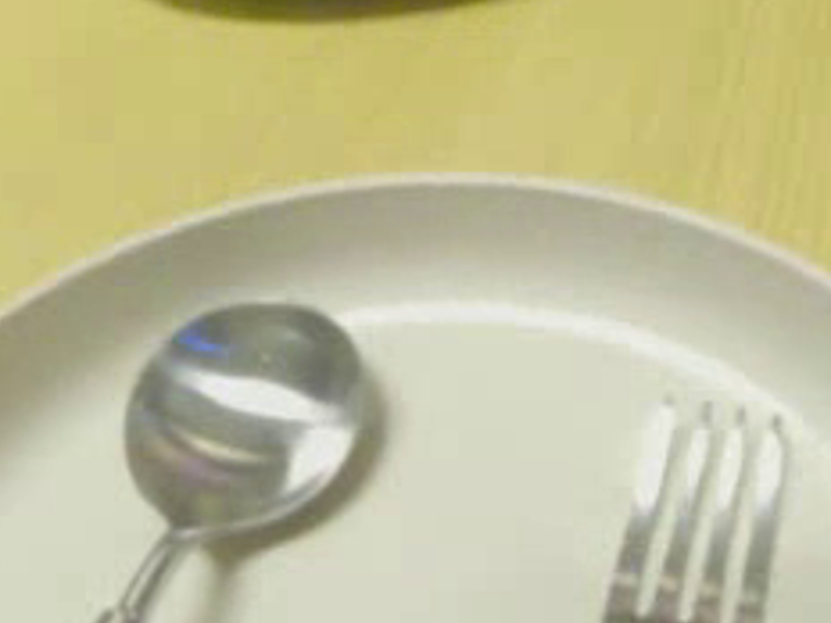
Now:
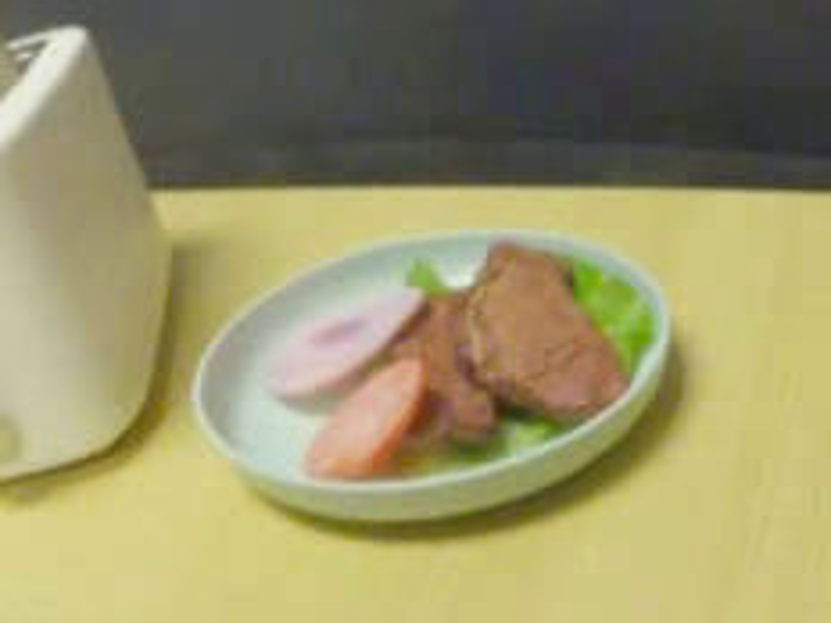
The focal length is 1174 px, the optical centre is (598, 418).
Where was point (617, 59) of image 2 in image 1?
out of view
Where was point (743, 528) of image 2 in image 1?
[728, 24]
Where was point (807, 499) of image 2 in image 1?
[804, 6]
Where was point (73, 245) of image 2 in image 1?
out of view
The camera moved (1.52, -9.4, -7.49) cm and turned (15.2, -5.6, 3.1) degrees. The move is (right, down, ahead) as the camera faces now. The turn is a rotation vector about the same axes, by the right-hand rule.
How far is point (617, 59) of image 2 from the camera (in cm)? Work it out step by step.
Same point in image 1: out of view, so can't triangulate
Depth by eye: about 72.4 cm
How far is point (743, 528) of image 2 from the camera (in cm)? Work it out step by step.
Same point in image 1: (728, 24)
Lens distortion: too large to triangulate
Depth by eye: about 43.0 cm
